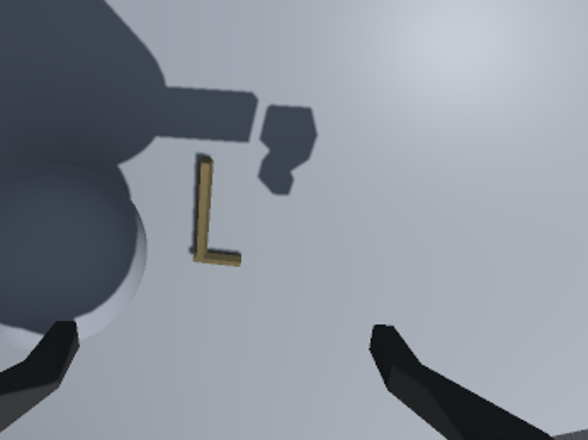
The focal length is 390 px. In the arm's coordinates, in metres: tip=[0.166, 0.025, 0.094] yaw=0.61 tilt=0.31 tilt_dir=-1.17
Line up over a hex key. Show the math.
Hex key: at (203, 220)
Spot straight below the gripper: (237, 207)
Gap right in the picture ~ -0.014 m
Gap up in the picture ~ -0.003 m
Picture right, in the arm's axes = (cos(yaw), sin(yaw)) = (cos(0.61), sin(0.61)) = (0.820, 0.573)
Picture up, in the arm's axes = (-sin(yaw), cos(yaw)) = (-0.573, 0.820)
Move = gap right * picture right + gap up * picture up = -0.014 * (0.820, 0.573) + (-0.003) * (-0.573, 0.820) = (-0.010, -0.010) m
New position = tip + move = (0.166, 0.025) + (-0.010, -0.010) = (0.156, 0.015) m
Distance to move = sqrt((-0.010)**2 + (-0.010)**2) = 0.014 m
Lined up to begin with (within 0.02 m)? 0.014 < 0.02, so yes
